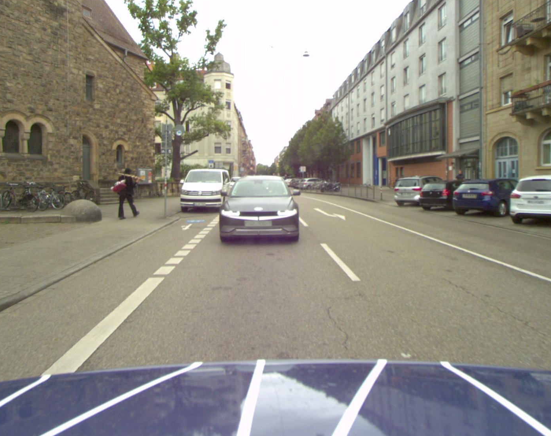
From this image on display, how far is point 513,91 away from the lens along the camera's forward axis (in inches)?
820

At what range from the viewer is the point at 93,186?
17047 millimetres

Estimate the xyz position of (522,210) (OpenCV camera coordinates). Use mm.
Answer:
(7745, -270, 11637)

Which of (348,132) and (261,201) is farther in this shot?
(348,132)

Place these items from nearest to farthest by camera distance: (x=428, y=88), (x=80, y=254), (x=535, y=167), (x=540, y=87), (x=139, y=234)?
(x=80, y=254) → (x=139, y=234) → (x=540, y=87) → (x=535, y=167) → (x=428, y=88)

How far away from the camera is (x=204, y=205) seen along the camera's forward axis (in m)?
14.9

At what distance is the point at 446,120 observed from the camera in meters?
27.9

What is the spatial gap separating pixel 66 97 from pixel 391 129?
104 feet

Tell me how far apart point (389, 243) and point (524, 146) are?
15113mm

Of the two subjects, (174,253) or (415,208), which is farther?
(415,208)

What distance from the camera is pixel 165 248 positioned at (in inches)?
338

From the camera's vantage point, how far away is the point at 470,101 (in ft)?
83.5

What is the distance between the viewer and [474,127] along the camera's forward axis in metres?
25.3

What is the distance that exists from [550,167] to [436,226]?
9.97m

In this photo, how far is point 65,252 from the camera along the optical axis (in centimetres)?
784

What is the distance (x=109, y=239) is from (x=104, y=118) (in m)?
13.0

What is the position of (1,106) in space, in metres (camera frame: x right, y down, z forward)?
(-11.19, -4.53, 13.76)

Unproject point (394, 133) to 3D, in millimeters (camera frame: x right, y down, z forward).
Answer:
(12287, -8853, 37184)

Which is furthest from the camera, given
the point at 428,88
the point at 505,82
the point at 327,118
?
the point at 327,118

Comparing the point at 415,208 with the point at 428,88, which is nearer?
the point at 415,208

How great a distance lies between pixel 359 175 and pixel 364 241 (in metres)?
46.7

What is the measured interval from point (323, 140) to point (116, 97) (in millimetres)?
35309

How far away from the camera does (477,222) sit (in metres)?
13.7
